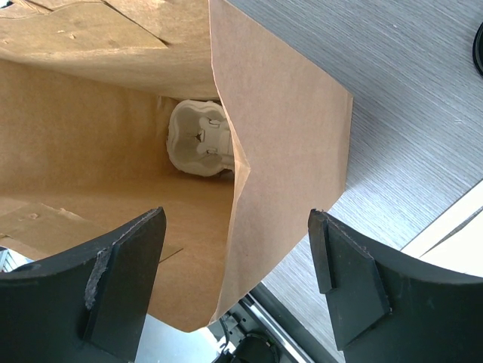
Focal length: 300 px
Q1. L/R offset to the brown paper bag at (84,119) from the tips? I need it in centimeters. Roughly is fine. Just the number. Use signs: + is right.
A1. -18

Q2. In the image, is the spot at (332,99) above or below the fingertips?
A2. above

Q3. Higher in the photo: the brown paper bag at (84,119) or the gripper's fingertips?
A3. the brown paper bag at (84,119)

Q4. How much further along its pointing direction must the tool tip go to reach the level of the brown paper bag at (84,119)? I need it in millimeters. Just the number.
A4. 188

